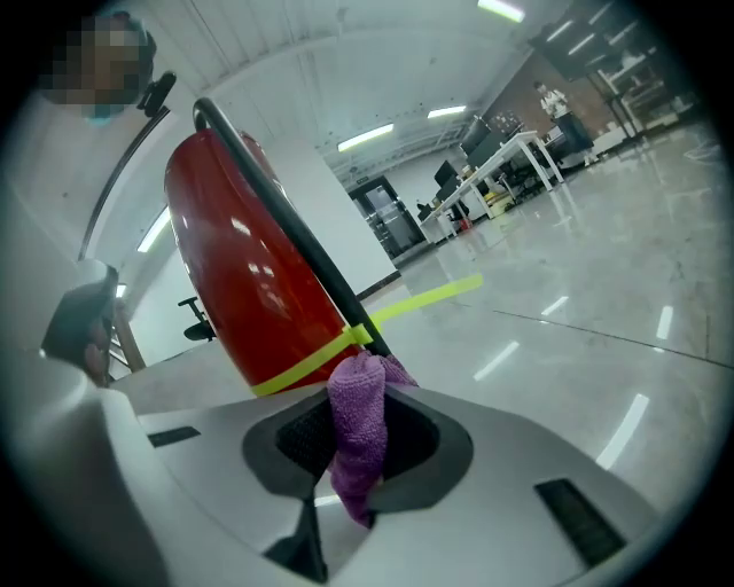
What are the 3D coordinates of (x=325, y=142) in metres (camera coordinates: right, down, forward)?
(-0.715, -2.846, 2.550)

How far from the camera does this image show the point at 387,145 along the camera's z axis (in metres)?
3.302

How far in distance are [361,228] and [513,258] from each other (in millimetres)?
1834

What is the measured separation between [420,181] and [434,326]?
5.305m

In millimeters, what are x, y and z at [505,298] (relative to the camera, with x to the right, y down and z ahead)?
(291, 5, 299)

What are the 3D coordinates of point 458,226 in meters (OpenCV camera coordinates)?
(2.656, -1.971, 4.342)

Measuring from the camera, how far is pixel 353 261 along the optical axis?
2.082m

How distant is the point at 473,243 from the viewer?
3.913 ft

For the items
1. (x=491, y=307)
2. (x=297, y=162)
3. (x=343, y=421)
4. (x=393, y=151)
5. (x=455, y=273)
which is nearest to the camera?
(x=343, y=421)

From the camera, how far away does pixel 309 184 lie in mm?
2000

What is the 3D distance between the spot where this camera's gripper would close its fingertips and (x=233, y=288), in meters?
0.107

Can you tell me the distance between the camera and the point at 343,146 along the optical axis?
7.871 feet

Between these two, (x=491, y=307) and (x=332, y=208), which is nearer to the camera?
(x=491, y=307)

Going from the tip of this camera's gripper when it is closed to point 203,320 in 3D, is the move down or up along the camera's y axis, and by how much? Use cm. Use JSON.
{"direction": "down", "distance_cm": 19.2}

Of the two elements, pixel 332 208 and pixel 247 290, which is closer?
pixel 247 290

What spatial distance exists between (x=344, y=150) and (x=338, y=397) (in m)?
4.176

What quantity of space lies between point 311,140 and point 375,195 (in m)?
2.392

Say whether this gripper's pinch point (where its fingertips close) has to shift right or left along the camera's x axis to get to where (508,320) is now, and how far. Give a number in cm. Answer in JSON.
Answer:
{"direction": "right", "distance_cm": 24.8}

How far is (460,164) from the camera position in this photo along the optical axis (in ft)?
14.006

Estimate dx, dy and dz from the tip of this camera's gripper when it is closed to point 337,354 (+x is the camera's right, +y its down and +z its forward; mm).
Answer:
(-13, -9, 19)

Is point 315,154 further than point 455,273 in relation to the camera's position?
Yes

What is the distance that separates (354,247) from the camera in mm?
2071

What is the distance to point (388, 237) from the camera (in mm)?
4484

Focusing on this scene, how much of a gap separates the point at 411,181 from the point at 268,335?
5.444 metres

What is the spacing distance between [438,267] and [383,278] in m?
1.048

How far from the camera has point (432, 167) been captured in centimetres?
425.6

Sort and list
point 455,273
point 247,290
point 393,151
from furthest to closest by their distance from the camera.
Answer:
point 393,151 > point 455,273 > point 247,290
